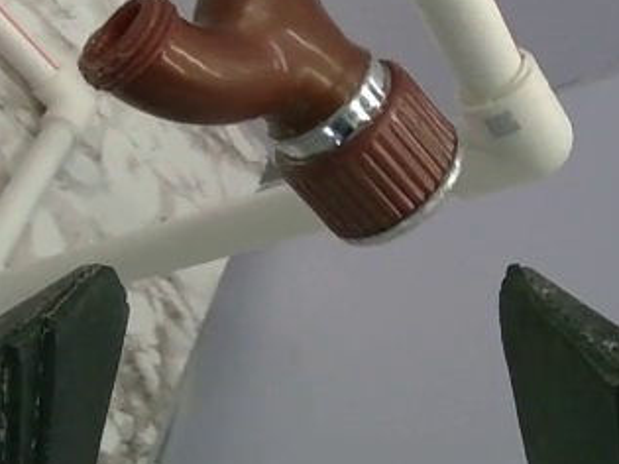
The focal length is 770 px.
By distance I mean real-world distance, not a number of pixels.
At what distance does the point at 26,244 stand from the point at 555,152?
1.330 feet

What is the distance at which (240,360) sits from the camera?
2.314 ft

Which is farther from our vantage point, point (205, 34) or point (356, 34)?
point (356, 34)

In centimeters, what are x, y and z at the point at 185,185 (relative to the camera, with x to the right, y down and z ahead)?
(-11.5, -4.4, 72.2)

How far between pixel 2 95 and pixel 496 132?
16.49 inches

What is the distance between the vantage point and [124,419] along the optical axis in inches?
23.70

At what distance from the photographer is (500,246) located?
634 mm

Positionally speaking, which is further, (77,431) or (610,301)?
(610,301)

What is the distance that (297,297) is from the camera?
2.374 ft

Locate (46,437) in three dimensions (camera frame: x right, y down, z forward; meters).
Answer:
(-0.034, 0.026, 0.102)

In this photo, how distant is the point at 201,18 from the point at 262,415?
539 millimetres

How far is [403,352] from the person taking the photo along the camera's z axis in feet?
2.015

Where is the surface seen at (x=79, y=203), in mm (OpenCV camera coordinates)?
(-178, -23, 604)

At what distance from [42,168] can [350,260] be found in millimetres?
290

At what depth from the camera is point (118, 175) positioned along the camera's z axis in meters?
0.650

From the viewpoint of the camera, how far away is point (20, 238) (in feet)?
1.811

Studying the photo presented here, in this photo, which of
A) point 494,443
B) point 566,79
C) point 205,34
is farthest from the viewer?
point 566,79

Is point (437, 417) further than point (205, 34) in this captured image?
Yes

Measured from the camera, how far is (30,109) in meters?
0.582

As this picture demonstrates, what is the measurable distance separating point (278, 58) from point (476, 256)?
1.699 feet

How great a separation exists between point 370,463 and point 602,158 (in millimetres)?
312

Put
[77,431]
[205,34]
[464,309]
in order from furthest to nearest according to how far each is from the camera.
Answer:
1. [464,309]
2. [205,34]
3. [77,431]

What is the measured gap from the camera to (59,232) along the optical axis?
1.913ft
